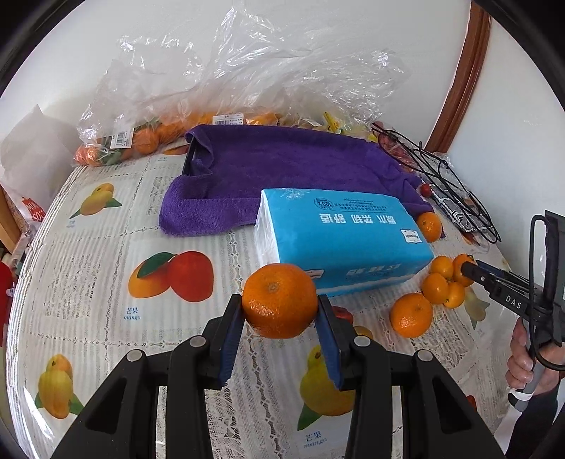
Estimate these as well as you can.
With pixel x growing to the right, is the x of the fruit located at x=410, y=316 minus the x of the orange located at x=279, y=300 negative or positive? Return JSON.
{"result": "positive"}

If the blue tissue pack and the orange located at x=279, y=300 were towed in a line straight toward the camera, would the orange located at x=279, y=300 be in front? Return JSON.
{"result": "yes"}

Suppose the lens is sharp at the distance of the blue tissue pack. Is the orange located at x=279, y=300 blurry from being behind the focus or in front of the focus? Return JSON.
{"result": "in front of the focus"}

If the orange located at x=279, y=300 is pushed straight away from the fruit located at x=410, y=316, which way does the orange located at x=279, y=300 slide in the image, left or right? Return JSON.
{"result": "left"}

